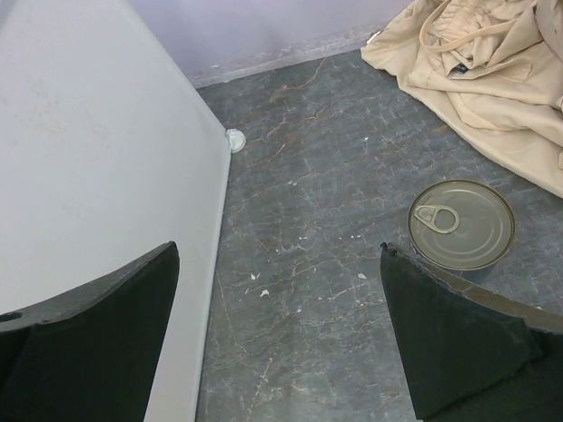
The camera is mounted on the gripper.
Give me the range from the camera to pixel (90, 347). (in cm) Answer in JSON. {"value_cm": 8.1}
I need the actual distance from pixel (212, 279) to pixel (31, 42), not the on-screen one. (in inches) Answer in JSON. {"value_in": 11.3}
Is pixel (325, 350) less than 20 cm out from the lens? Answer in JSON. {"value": false}
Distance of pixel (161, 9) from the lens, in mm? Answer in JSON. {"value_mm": 480}
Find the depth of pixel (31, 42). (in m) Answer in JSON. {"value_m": 0.231}
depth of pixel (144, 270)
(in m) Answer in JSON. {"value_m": 0.113}
